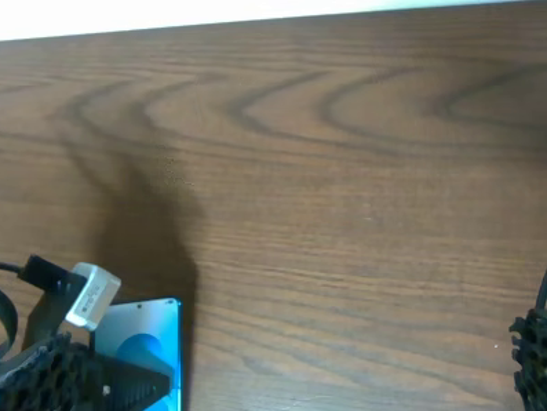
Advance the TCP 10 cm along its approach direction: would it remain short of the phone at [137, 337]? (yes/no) yes
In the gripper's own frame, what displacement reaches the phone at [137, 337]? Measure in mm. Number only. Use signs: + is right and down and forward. [-116, 182, 211]
